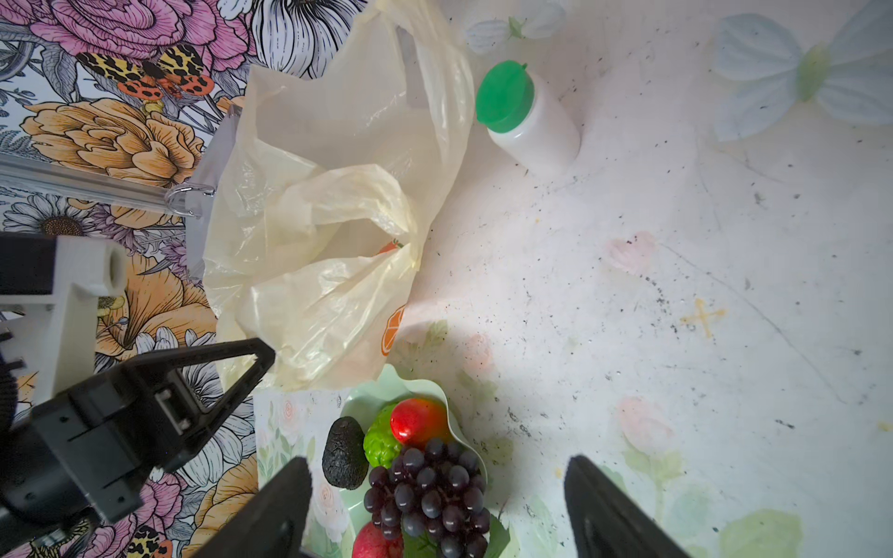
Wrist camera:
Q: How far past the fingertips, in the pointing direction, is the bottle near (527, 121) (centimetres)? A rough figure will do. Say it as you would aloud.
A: nineteen centimetres
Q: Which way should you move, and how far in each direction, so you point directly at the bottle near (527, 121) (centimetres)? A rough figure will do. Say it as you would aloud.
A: seven centimetres right, nine centimetres up
